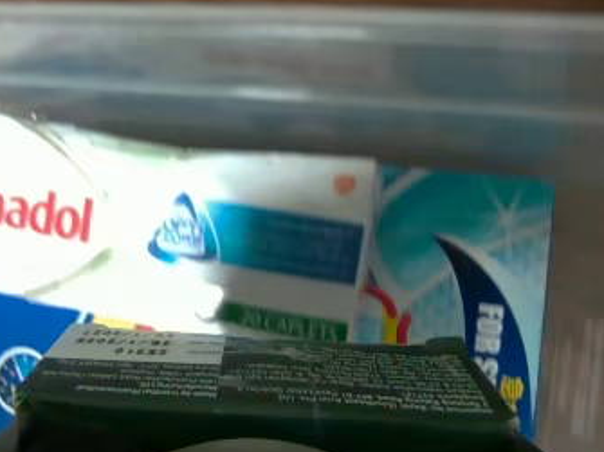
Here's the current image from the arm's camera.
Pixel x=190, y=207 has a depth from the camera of 13.6 cm.
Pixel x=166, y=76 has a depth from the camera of 20.8 cm.
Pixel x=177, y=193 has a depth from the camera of 13.6 cm.
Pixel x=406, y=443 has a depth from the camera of 7.3 cm.
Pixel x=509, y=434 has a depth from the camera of 7.6 cm.
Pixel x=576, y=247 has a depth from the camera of 18.4 cm.
